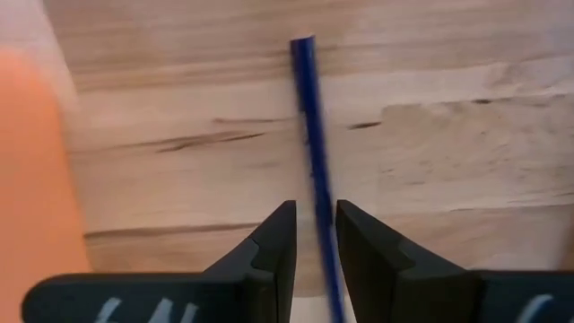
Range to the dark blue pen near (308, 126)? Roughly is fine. The depth is 10 cm.
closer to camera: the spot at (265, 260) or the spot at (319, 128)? The spot at (265, 260), by the look of it.
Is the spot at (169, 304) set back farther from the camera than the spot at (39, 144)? no
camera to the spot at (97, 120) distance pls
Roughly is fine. Maybe 10 cm.
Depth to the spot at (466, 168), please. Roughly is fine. That's 11 cm.
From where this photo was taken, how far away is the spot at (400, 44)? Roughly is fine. 9 cm or so.
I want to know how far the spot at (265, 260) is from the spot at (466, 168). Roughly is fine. I get 9 cm.
